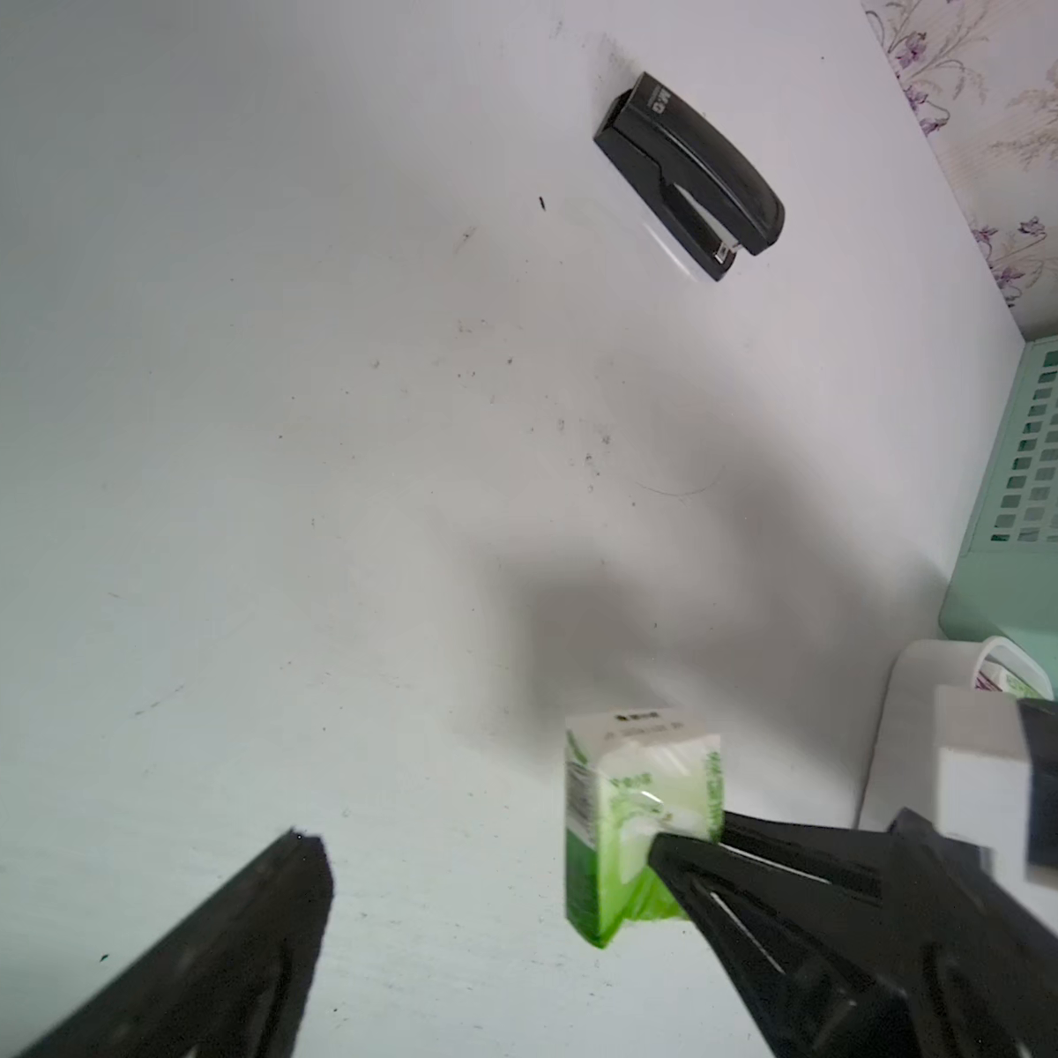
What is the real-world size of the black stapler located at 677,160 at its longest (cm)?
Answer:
10.1 cm.
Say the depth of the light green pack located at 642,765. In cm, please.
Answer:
20.9 cm.
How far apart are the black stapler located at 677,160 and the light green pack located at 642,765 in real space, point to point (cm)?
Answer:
26.6 cm.
